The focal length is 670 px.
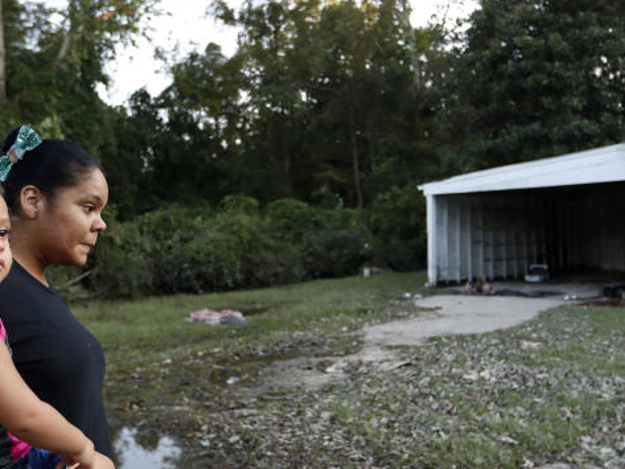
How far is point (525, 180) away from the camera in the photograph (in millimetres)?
13075

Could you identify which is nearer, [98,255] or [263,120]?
[98,255]

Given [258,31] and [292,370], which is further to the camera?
[258,31]

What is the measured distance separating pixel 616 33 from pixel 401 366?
1669 cm

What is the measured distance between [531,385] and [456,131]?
19591 millimetres

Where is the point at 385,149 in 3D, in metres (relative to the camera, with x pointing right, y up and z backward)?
(3.04, 3.51, -27.61)

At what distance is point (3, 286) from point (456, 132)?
2480cm

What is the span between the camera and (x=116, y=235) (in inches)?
575

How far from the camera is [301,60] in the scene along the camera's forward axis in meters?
27.4

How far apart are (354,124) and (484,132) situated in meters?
7.99

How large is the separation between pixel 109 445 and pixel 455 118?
2233 centimetres

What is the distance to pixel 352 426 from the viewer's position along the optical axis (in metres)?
4.96

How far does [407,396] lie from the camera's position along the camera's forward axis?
18.6 feet

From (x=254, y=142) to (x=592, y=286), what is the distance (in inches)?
736

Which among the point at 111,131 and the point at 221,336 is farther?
the point at 111,131

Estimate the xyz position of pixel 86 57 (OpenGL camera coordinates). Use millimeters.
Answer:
(-7236, 5683, -21625)

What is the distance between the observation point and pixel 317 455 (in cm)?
446

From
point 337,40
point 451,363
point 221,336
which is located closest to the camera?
point 451,363

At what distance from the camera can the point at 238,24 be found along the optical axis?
30016mm

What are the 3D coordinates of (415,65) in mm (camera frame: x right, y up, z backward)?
(4455, 7283, -28590)

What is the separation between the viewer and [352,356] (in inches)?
300

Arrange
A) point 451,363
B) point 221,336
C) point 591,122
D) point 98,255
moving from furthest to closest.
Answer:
point 591,122 → point 98,255 → point 221,336 → point 451,363

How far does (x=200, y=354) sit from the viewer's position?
808cm
